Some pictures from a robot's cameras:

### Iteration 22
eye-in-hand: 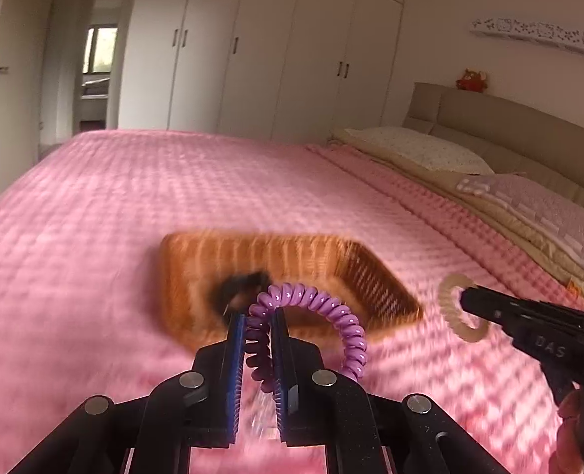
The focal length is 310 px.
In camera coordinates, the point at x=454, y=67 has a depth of 1.663 metres.

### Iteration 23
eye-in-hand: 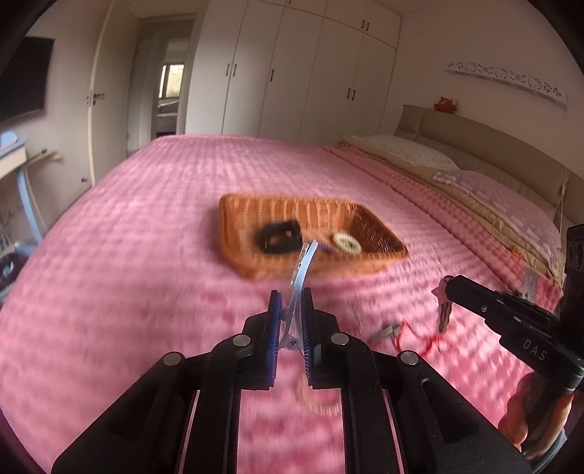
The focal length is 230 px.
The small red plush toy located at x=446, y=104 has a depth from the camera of 1.271 metres.

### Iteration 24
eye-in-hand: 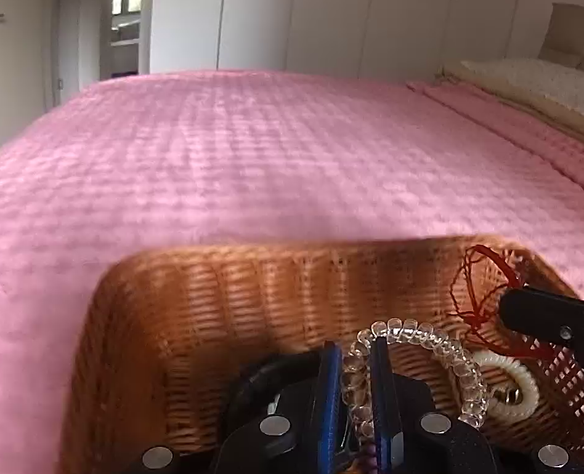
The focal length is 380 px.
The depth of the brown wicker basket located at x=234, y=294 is 0.222 metres.
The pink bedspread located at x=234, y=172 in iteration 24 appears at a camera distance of 0.453 metres.

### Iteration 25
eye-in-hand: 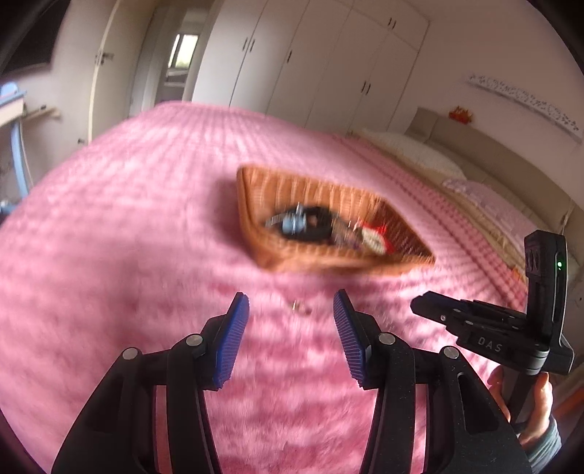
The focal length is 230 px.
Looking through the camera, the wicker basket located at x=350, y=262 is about 0.220 metres away.

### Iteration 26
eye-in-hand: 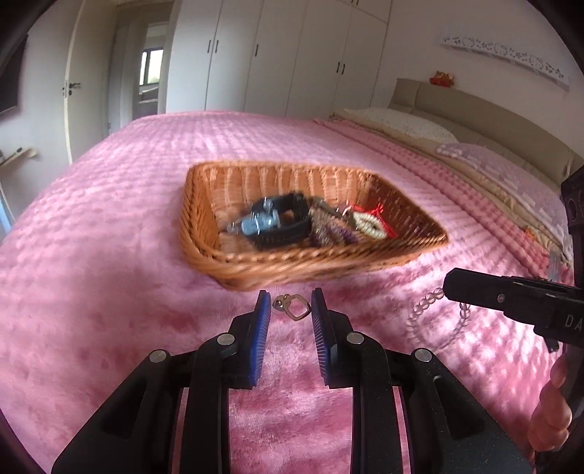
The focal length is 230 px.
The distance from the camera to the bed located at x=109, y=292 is 0.146 metres.
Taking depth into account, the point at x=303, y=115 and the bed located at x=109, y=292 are 2.225 metres apart.
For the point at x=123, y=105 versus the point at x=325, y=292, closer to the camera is the point at x=325, y=292.

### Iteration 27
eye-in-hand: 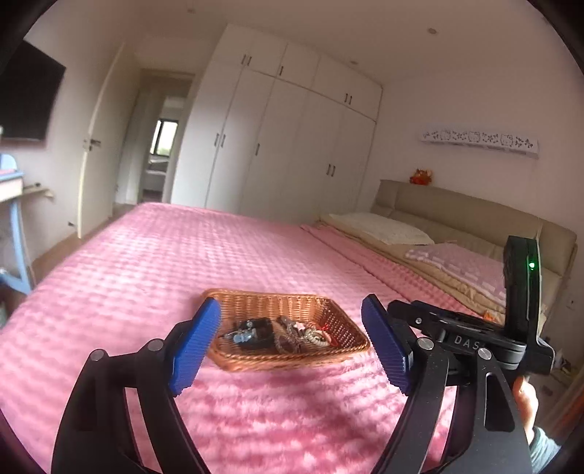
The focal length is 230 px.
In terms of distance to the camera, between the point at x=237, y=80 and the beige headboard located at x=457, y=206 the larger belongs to the point at x=237, y=80.
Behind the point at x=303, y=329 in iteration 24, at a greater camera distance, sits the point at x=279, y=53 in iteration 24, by 1.562 metres.
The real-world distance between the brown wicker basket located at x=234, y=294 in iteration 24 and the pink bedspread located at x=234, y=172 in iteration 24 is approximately 0.259 metres.
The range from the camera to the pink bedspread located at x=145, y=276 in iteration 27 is 0.455 metres.
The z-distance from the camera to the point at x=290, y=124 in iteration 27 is 2.085 metres.
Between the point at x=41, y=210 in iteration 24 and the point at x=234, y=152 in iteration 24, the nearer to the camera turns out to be the point at x=41, y=210 in iteration 24.
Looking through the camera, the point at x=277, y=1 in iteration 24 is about 1.634 metres away.
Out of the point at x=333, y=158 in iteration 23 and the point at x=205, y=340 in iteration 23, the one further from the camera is the point at x=333, y=158 in iteration 23.
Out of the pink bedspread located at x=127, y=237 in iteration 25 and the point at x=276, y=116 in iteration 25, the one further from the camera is the point at x=276, y=116 in iteration 25.
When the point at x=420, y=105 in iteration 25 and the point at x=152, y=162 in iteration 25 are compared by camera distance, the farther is the point at x=420, y=105 in iteration 25.
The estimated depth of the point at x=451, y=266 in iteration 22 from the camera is 0.625 metres.
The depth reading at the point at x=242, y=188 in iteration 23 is 0.552 metres.
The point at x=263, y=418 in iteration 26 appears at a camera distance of 0.106 metres.
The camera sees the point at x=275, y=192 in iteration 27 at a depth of 2.258 metres.
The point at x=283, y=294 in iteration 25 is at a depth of 0.229 metres.
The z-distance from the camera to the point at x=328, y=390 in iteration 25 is 0.156 metres.
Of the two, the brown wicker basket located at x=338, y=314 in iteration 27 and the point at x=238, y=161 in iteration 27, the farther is the point at x=238, y=161 in iteration 27.
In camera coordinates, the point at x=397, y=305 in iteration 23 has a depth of 0.307 metres.
